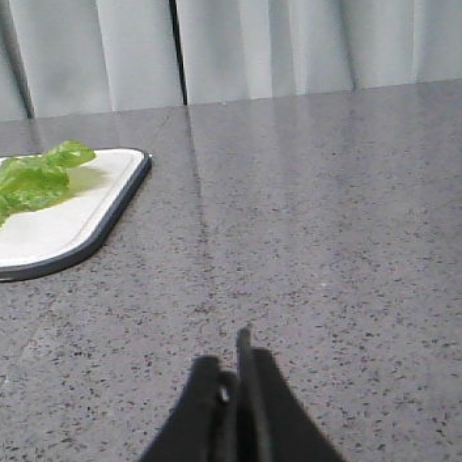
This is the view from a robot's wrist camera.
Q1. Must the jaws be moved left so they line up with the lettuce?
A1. yes

